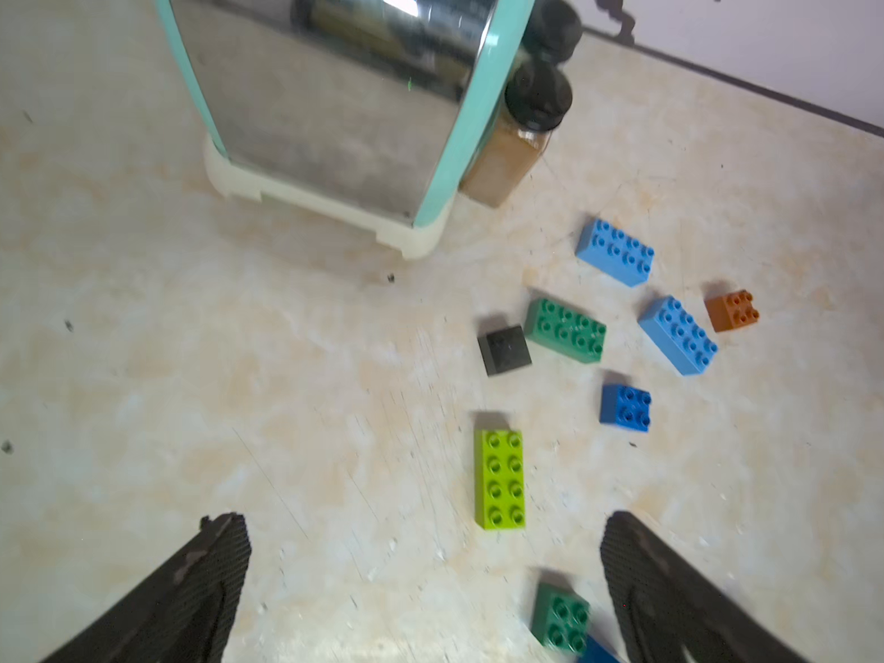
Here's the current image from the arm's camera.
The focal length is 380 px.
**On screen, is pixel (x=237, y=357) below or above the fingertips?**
Above.

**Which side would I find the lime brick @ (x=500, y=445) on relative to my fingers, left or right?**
Right.

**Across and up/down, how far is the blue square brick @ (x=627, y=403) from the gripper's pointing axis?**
Right by 7 in and down by 4 in.

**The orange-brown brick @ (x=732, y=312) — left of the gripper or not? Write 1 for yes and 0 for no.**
0

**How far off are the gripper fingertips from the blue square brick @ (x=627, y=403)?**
~11 in.

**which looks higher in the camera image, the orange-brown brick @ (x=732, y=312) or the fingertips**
The orange-brown brick @ (x=732, y=312).

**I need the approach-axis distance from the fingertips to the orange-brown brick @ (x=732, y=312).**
~10 in.

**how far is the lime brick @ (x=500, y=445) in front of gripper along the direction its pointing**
~6 in.

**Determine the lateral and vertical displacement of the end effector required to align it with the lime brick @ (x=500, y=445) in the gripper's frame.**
Right by 2 in and down by 4 in.

